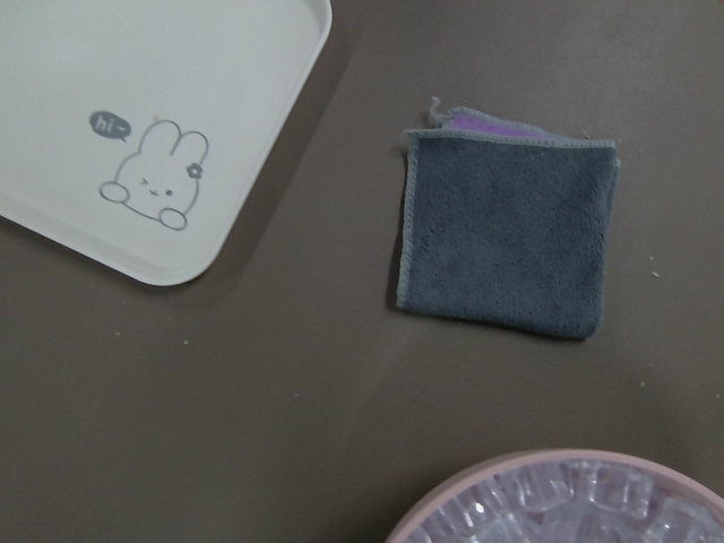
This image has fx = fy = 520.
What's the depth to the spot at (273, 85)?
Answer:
33.7 cm.
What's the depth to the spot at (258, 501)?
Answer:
30.7 cm.
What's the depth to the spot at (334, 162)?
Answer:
33.3 cm.
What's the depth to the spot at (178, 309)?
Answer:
32.0 cm.
